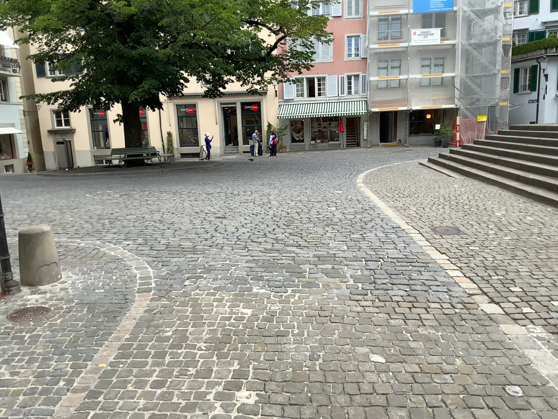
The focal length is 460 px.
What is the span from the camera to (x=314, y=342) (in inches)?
117

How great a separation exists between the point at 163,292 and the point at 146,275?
50cm

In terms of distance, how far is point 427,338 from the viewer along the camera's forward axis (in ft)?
9.98

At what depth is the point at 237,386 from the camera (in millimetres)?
2479

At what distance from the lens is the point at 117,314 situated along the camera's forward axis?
11.1 ft

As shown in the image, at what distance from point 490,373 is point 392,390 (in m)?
0.62

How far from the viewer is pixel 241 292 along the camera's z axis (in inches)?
151

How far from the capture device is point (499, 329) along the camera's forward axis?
3.15 metres

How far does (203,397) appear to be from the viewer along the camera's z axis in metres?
2.38

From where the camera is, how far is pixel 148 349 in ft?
9.46

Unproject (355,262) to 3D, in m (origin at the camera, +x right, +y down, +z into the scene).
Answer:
(0.83, 0.53, 4.73)

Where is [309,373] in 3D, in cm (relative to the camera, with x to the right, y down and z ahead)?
(20, 92, 262)

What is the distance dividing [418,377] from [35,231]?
320 centimetres

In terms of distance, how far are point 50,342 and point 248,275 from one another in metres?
1.82

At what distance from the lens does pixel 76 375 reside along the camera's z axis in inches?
101

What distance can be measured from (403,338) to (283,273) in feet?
5.10

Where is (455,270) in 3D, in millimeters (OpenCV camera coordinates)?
(1721, 578, 4398)
